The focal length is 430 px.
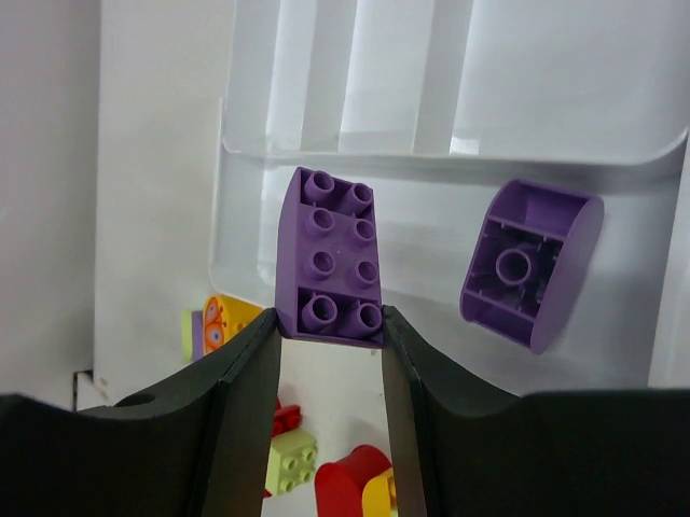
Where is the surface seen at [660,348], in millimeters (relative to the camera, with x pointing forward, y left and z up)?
(125, -93, -26)

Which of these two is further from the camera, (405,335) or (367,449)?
(367,449)

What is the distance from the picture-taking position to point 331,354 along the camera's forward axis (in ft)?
0.929

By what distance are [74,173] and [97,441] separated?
0.731 m

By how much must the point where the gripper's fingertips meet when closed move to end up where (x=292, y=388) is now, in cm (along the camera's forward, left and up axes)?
(16.3, 3.5, -7.4)

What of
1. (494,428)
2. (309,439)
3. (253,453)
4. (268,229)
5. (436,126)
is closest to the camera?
(494,428)

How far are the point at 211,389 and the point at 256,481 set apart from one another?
33 mm

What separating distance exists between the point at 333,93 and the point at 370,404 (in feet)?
0.630

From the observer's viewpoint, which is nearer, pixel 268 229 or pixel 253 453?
pixel 253 453

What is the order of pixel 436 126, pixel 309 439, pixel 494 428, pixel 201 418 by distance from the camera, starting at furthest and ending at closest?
1. pixel 309 439
2. pixel 436 126
3. pixel 201 418
4. pixel 494 428

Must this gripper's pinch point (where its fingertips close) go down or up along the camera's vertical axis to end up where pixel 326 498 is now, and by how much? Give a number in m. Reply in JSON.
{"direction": "down", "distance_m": 0.118}

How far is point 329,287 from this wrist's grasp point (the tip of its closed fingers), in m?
0.020

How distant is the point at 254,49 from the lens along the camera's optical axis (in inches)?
11.73

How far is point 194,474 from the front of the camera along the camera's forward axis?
63 millimetres

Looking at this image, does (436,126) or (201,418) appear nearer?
(201,418)

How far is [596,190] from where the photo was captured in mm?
171

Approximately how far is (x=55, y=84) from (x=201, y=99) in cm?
36.9

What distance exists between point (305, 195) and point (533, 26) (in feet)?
0.431

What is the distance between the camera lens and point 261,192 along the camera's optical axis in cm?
32.4

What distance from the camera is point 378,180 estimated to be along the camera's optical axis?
24.9 centimetres

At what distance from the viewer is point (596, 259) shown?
17.2cm

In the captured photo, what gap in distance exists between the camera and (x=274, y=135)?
0.314 metres

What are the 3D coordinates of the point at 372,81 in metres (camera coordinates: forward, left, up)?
(0.249, -0.015, 0.106)

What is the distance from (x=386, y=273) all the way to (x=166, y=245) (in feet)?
0.980

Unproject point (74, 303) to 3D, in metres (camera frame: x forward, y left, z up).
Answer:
(0.673, 0.434, -0.066)

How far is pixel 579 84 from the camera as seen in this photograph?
6.82 inches

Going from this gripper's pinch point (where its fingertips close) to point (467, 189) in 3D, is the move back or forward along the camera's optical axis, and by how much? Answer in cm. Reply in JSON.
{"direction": "forward", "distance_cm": 6.1}
